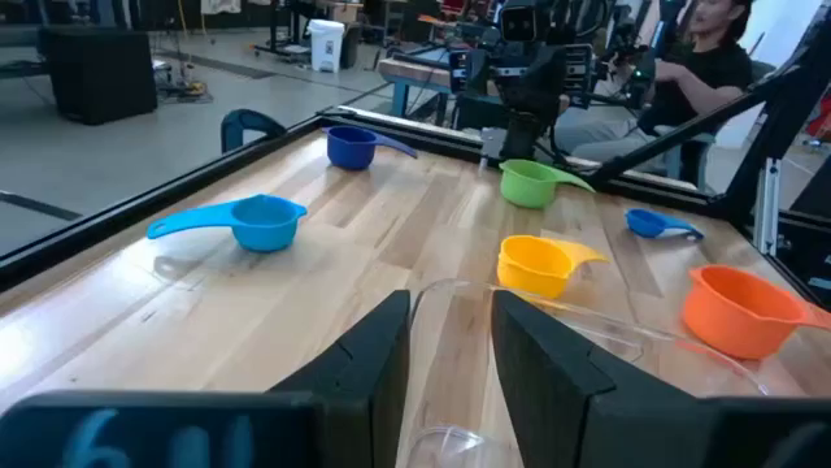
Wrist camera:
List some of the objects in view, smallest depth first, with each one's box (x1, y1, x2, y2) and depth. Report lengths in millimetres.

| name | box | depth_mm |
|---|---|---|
| orange measuring cup | [683, 265, 831, 359] | 365 |
| small blue measuring cup | [147, 195, 306, 252] | 423 |
| yellow measuring cup | [497, 235, 608, 299] | 428 |
| small blue measuring cup | [626, 209, 704, 239] | 575 |
| dark blue measuring cup | [323, 126, 417, 170] | 606 |
| blue chair | [221, 109, 287, 153] | 645 |
| black box | [40, 26, 157, 125] | 2739 |
| white bucket | [308, 20, 344, 73] | 5136 |

